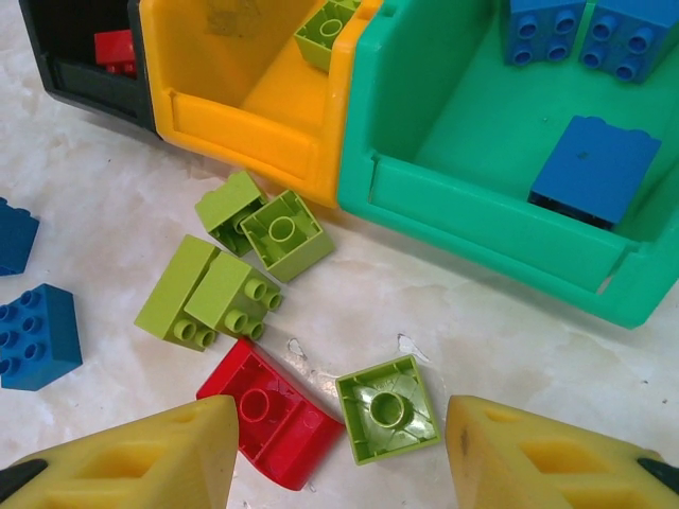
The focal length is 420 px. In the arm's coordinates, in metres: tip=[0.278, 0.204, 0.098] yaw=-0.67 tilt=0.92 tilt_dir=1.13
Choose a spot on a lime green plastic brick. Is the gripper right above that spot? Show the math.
Lime green plastic brick: pixel (389, 419)
Where the gripper would land: (395, 431)
Offset right in the picture ≈ -0.002 m
Offset up in the picture ≈ 0.005 m
Picture right, in the arm's axes = (cos(yaw), sin(yaw)) = (cos(-0.67), sin(-0.67)) = (0.784, -0.621)
Picture up, in the arm's axes = (-sin(yaw), cos(yaw)) = (0.621, 0.784)
Move = offset right · picture right + offset up · picture up = -0.002 · (0.784, -0.621) + 0.005 · (0.621, 0.784) = (0.002, 0.005) m
Target = tip + move = (0.278, 0.204) + (0.002, 0.005) = (0.280, 0.209) m
Length of the move = √(0.002² + 0.005²) = 0.005 m
Lined up (within 0.02 m)? 0.005 < 0.02, so yes
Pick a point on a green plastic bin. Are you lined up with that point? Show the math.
Green plastic bin: pixel (453, 132)
Where the gripper would land: (395, 431)
Offset right in the picture ≈ 0.037 m
Offset up in the picture ≈ 0.139 m
Picture right, in the arm's axes = (cos(yaw), sin(yaw)) = (cos(-0.67), sin(-0.67)) = (0.784, -0.621)
Picture up, in the arm's axes = (-sin(yaw), cos(yaw)) = (0.621, 0.784)
Move = offset right · picture right + offset up · picture up = 0.037 · (0.784, -0.621) + 0.139 · (0.621, 0.784) = (0.115, 0.086) m
Target = tip + move = (0.278, 0.204) + (0.115, 0.086) = (0.393, 0.290) m
Length of the move = √(0.115² + 0.086²) = 0.144 m
Lined up (within 0.02 m)? 0.144 ≥ 0.02, so no
